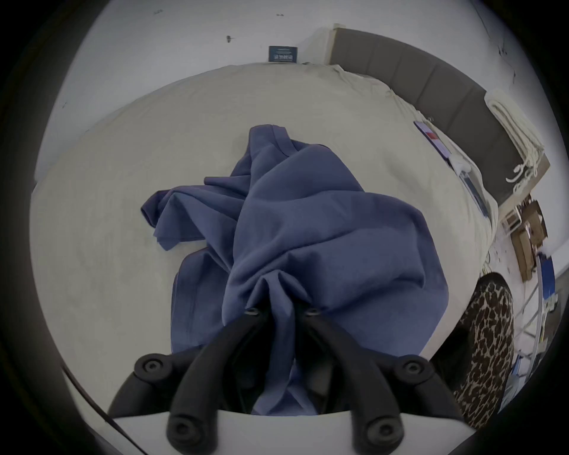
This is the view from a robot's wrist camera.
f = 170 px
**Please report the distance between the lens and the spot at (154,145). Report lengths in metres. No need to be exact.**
0.21 m.

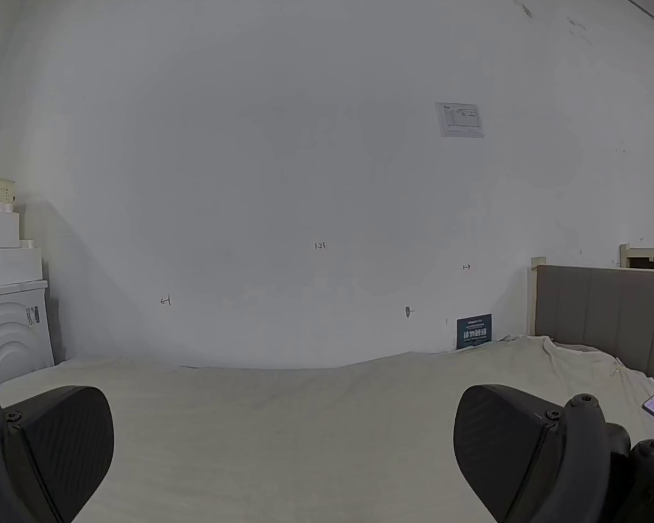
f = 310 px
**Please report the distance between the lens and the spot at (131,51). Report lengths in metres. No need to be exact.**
1.10 m.

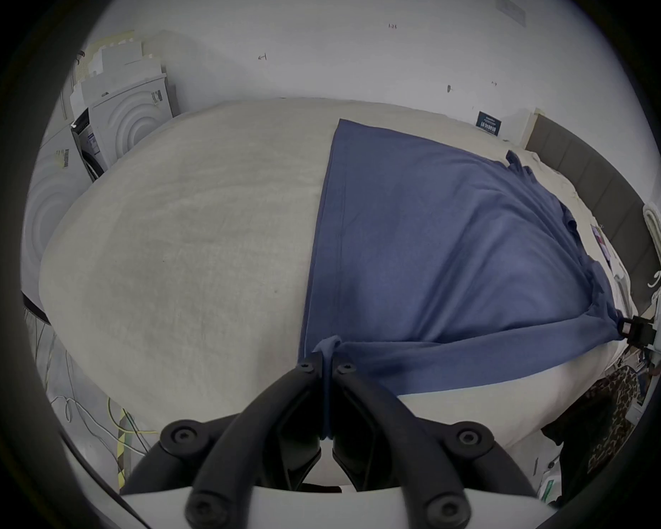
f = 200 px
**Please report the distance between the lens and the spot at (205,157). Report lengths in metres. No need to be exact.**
0.28 m.

